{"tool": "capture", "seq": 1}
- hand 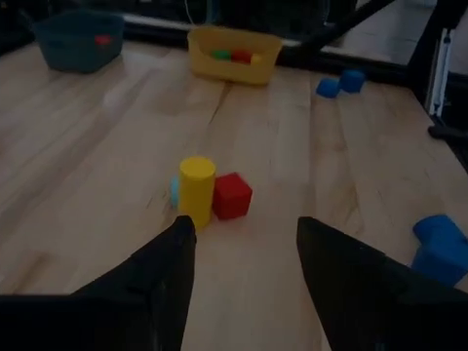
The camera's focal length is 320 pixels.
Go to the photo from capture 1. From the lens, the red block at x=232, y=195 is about 27.3 centimeters away.
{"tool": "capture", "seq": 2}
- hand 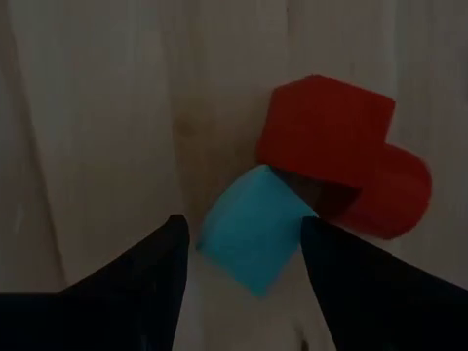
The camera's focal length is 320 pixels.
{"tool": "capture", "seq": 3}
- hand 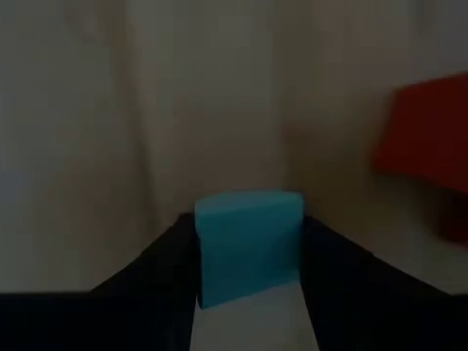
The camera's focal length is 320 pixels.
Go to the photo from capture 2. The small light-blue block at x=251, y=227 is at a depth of 10.2 centimeters.
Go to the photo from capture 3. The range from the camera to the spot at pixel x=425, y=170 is 8.6 centimeters.
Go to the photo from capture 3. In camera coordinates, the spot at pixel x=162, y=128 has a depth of 9.7 centimeters.
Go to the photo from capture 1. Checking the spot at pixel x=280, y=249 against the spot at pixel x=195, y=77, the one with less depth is the spot at pixel x=280, y=249.
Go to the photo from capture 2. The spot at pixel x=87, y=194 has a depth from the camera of 10.8 centimeters.
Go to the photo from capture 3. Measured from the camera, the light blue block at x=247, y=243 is 9.0 centimeters away.
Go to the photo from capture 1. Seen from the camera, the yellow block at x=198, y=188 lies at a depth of 24.6 centimeters.
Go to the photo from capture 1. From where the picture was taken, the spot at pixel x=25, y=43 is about 56.0 centimeters away.
